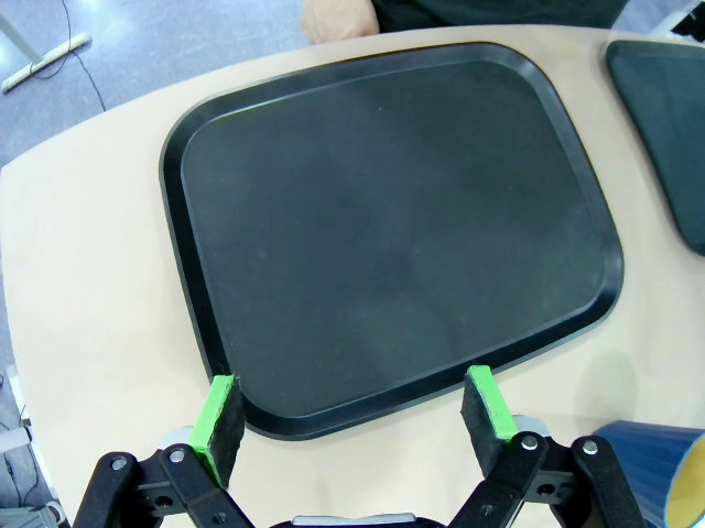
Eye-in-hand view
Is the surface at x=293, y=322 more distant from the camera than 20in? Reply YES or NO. NO.
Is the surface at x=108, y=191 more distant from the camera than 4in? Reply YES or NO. YES.
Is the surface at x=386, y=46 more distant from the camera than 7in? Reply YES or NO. YES.
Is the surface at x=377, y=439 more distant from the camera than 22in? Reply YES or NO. NO.
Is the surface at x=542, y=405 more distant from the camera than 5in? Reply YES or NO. YES.
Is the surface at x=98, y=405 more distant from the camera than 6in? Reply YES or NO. YES.
